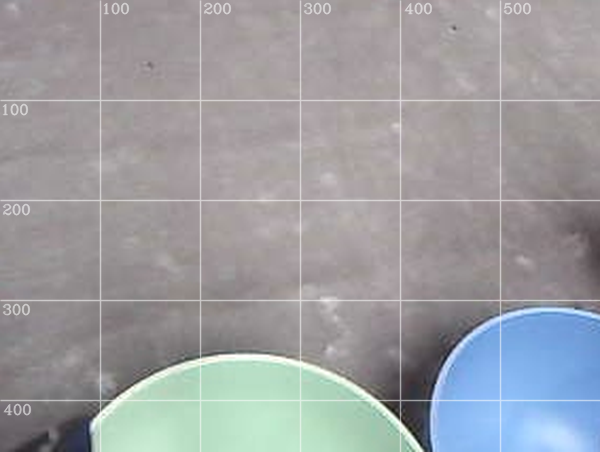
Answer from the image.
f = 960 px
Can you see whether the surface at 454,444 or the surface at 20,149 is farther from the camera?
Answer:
surface at 20,149
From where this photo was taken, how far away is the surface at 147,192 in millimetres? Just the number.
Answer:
538
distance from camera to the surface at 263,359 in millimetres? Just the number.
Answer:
394
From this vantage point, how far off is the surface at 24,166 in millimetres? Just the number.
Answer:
532
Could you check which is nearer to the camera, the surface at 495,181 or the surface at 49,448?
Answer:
surface at 49,448
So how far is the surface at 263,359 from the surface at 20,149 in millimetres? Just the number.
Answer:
222
